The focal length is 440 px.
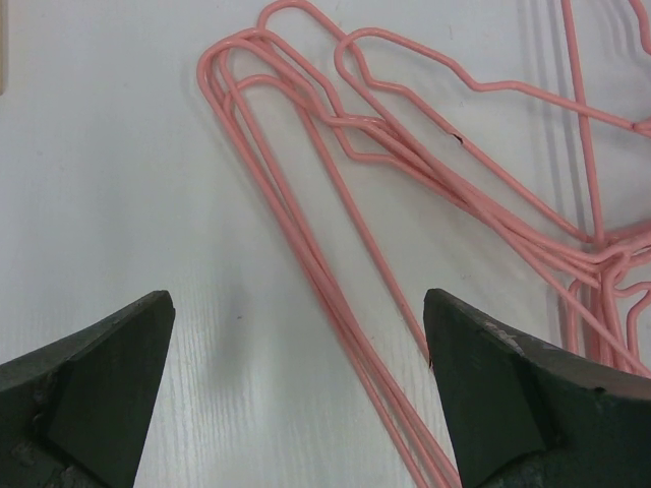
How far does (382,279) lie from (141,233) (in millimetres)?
128

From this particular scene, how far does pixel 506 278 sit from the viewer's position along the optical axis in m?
0.237

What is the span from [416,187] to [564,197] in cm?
8.2

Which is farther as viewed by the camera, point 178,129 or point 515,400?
point 178,129

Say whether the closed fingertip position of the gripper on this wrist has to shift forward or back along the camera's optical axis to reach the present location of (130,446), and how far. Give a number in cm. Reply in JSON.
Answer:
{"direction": "back", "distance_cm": 4.1}

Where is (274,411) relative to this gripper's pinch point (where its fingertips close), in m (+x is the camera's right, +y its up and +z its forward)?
(-0.016, -0.064, 0.068)

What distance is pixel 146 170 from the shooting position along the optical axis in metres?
0.230

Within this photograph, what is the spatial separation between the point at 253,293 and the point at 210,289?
0.074 feet

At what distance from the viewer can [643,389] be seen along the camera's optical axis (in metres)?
0.070

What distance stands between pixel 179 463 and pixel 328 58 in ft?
0.745

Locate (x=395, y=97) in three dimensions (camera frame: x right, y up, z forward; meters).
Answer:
(0.039, 0.082, 0.248)

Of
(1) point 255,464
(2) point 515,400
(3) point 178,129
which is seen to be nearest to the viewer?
(2) point 515,400

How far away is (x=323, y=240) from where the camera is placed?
232 mm

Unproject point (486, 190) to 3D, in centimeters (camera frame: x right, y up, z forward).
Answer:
(8.7, 2.9, 24.4)

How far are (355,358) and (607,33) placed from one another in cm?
23.9

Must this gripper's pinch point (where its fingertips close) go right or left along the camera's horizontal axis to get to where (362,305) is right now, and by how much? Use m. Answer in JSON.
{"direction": "right", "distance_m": 0.029}

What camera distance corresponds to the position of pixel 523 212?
0.243 metres

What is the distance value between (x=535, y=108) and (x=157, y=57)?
21.5 centimetres

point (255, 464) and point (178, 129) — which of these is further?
point (178, 129)

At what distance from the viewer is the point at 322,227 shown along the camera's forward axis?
23.3cm

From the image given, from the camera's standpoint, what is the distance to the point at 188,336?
0.717ft

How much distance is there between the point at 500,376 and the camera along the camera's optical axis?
9.5 cm

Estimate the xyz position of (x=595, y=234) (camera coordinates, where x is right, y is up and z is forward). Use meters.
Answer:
(0.146, 0.005, 0.244)

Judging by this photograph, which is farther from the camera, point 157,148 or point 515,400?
point 157,148

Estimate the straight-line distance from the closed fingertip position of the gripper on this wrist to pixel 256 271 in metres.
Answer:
0.082

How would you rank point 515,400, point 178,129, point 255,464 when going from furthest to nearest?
point 178,129 > point 255,464 > point 515,400

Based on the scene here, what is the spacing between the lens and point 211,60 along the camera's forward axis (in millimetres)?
240
